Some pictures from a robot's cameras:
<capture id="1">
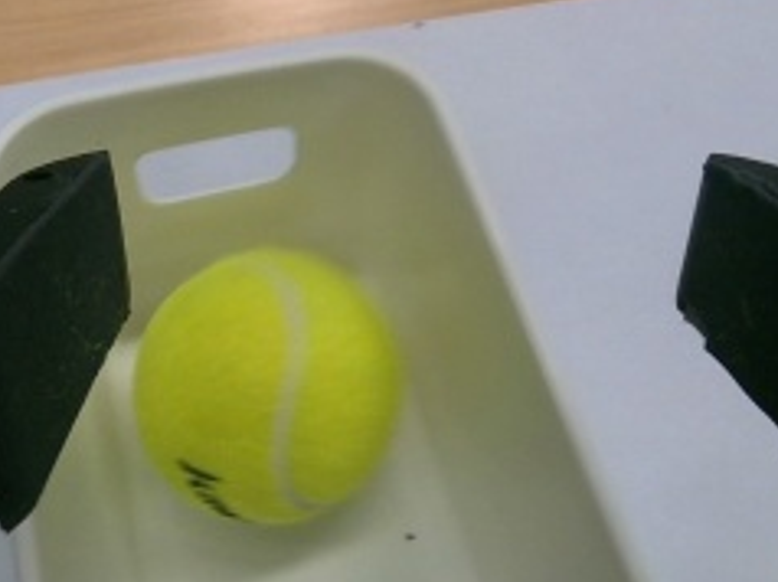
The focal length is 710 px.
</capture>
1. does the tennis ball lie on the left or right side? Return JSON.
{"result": "left"}
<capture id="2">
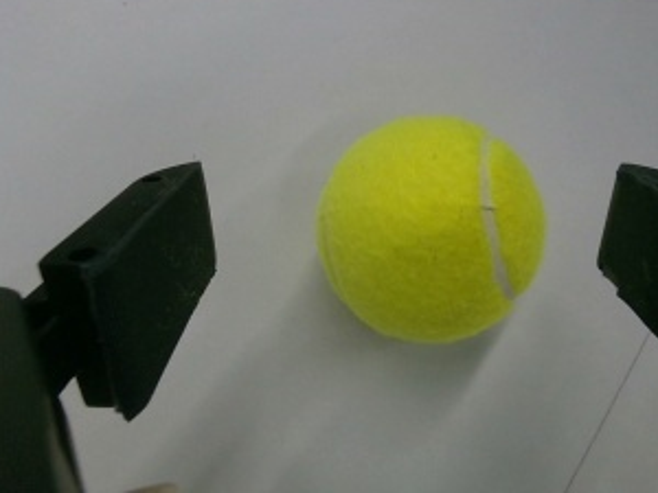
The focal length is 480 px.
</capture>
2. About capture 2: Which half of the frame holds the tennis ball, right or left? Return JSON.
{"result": "right"}
